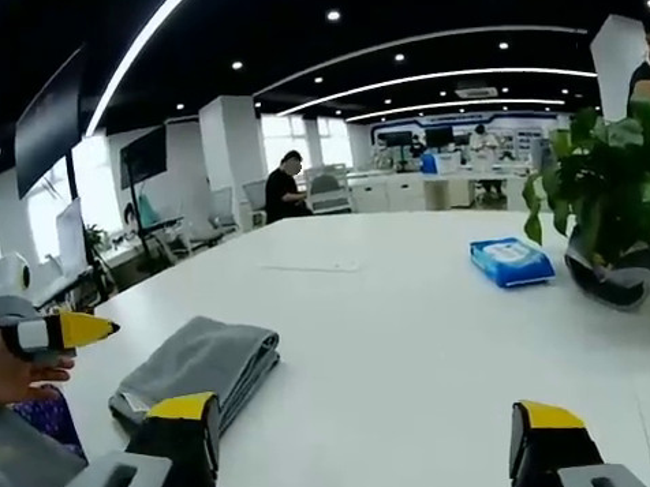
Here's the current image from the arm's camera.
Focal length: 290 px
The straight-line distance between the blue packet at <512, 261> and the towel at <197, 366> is forty-eight centimetres.
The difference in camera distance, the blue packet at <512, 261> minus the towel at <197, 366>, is twelve centimetres.
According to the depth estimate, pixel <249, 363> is twenty-nine centimetres from the camera.
